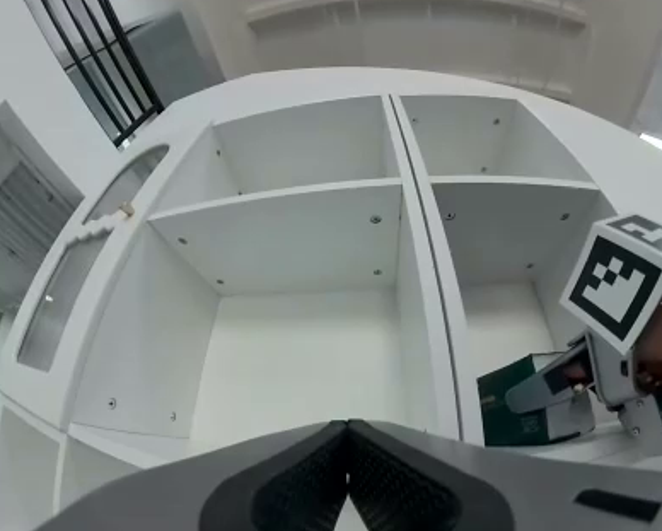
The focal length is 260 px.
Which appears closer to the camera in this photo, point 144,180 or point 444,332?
point 444,332

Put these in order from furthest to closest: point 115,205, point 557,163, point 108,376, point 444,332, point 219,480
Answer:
point 115,205
point 557,163
point 108,376
point 444,332
point 219,480

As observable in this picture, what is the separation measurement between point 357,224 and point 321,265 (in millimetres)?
113

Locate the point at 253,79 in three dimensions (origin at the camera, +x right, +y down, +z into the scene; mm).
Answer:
(-606, -1463, 1795)

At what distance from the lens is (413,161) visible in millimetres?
326

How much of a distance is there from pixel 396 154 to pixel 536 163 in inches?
12.19

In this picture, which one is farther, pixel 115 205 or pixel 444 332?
pixel 115 205

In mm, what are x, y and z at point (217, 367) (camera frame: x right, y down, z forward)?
(-222, 194, 453)

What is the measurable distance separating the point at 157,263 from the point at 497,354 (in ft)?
1.94

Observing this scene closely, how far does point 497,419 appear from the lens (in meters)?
0.22

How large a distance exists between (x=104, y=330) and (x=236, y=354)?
0.794 feet

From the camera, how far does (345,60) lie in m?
3.06

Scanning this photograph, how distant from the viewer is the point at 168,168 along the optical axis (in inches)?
17.16

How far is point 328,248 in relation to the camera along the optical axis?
406 millimetres

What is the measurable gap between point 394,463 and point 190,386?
1.544 ft

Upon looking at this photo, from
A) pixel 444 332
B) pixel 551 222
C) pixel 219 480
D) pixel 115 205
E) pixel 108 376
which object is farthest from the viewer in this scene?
pixel 115 205

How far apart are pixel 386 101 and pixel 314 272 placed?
0.36m

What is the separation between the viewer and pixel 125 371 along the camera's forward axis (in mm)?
288

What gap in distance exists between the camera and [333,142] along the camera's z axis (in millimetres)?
574

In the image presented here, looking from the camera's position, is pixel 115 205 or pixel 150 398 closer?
pixel 150 398

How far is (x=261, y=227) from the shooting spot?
377 millimetres

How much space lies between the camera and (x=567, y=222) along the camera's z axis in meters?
0.31

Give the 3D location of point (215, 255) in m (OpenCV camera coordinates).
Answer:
(-0.200, -0.021, 0.433)
